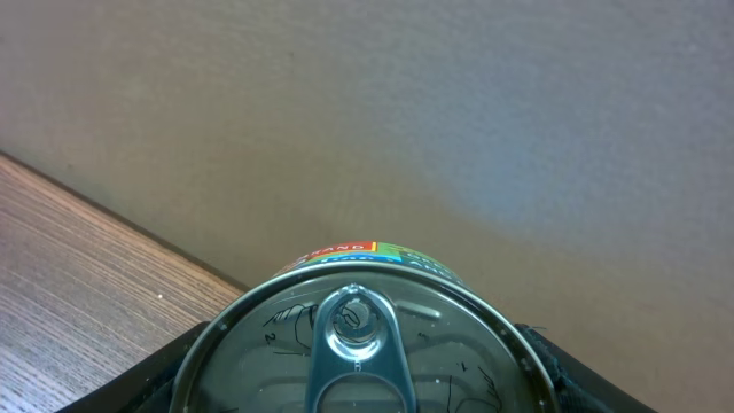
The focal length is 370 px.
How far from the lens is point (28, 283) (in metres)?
0.234

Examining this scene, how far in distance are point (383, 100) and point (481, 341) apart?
121 mm

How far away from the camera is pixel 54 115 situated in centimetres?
27.6

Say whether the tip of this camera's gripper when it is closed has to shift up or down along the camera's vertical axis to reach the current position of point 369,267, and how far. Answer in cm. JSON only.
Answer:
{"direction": "up", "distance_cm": 2.2}

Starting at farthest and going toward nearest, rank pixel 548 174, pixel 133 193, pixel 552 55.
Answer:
pixel 133 193
pixel 548 174
pixel 552 55

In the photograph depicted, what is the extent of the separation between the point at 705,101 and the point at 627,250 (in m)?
0.064

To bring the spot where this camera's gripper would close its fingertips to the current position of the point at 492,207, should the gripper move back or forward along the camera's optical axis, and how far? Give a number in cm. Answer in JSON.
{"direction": "forward", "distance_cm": 8.0}

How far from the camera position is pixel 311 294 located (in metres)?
0.077

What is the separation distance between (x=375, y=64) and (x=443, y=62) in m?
0.030

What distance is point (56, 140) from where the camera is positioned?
29.1 centimetres

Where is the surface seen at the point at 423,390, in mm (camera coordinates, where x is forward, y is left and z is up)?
(80, -13, -40)

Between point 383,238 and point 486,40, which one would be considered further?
point 383,238

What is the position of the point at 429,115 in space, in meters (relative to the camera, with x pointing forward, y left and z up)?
(0.165, -0.029, 0.040)

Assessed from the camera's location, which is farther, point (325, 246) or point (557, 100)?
point (325, 246)

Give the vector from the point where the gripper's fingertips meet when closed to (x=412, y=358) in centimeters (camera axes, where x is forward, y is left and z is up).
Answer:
(-1.5, -1.1, 0.2)

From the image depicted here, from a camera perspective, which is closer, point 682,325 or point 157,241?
point 682,325

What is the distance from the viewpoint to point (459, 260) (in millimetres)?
197

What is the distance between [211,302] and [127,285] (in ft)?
0.186

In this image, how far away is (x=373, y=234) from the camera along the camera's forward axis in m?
0.212

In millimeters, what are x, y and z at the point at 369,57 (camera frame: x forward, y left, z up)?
(162, -3, 65)

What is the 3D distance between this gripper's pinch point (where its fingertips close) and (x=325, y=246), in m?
0.140

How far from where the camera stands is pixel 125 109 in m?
0.243

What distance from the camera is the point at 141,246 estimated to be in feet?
0.909

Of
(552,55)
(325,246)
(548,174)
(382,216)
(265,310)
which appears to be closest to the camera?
(265,310)

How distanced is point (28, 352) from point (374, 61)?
0.243 meters

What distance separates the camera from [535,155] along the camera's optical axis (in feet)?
0.508

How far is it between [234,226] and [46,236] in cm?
13.9
